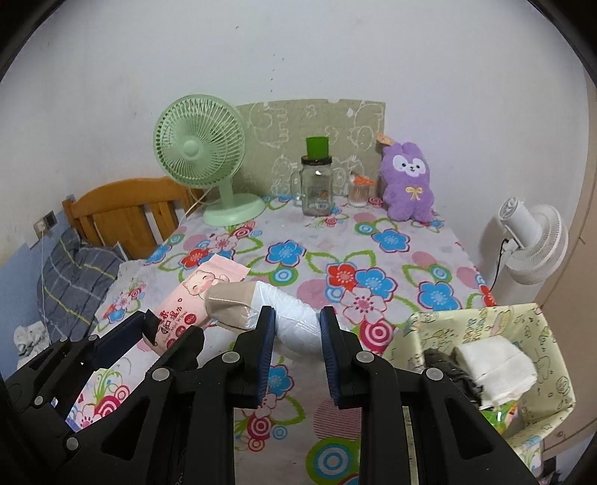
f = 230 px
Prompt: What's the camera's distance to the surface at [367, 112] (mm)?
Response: 503 mm

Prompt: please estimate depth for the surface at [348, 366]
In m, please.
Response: 0.07 m

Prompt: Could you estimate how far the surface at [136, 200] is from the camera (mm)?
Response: 698 mm

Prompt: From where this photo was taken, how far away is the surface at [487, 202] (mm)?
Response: 572 mm

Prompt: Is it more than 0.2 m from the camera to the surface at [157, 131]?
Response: Yes

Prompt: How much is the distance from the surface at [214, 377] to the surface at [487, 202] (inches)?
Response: 35 in

